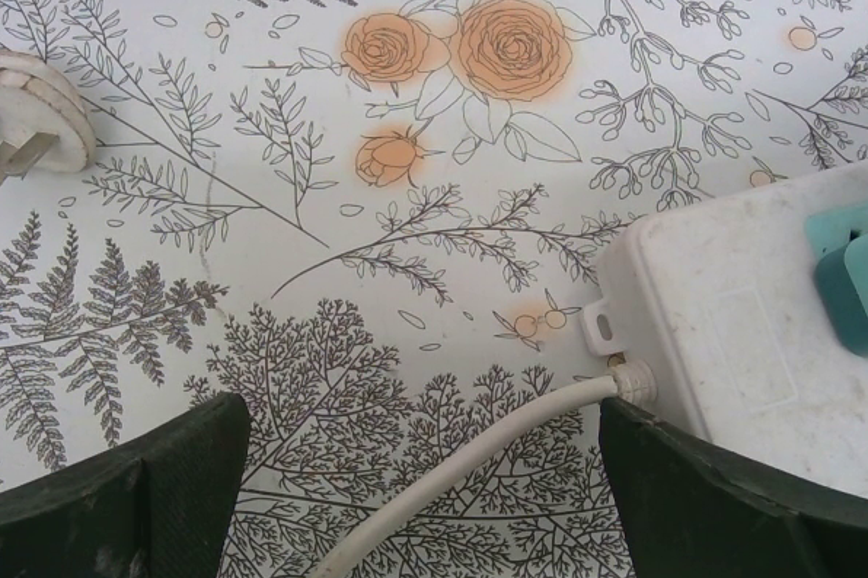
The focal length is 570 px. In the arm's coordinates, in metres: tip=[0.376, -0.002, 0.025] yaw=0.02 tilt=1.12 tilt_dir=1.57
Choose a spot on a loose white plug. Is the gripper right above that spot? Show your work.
Loose white plug: pixel (22, 117)
Spot straight below the gripper: (420, 414)
Gap right in the picture ~ -0.114 m
Gap up in the picture ~ 0.081 m
Picture right, in the arm's axes = (cos(yaw), sin(yaw)) = (cos(0.02), sin(0.02)) = (1.000, 0.020)
Picture up, in the arm's axes = (-sin(yaw), cos(yaw)) = (-0.020, 1.000)
Move = gap right * picture right + gap up * picture up = -0.114 * (1.000, 0.020) + 0.081 * (-0.020, 1.000) = (-0.116, 0.079) m
Goal = tip + move = (0.376, -0.002) + (-0.116, 0.079) = (0.260, 0.077) m
Distance to move = sqrt((-0.116)**2 + 0.079**2) = 0.140 m
Lined up (within 0.02 m)? 0.140 >= 0.02, so no
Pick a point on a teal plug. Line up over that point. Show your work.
Teal plug: pixel (852, 270)
Spot straight below the gripper: (420, 414)
Gap right in the picture ~ 0.098 m
Gap up in the picture ~ 0.028 m
Picture right, in the arm's axes = (cos(yaw), sin(yaw)) = (cos(0.02), sin(0.02)) = (1.000, 0.020)
Picture up, in the arm's axes = (-sin(yaw), cos(yaw)) = (-0.020, 1.000)
Move = gap right * picture right + gap up * picture up = 0.098 * (1.000, 0.020) + 0.028 * (-0.020, 1.000) = (0.097, 0.030) m
Goal = tip + move = (0.376, -0.002) + (0.097, 0.030) = (0.473, 0.028) m
Distance to move = sqrt(0.097**2 + 0.030**2) = 0.102 m
Already lined up (within 0.02 m)? 0.102 >= 0.02, so no
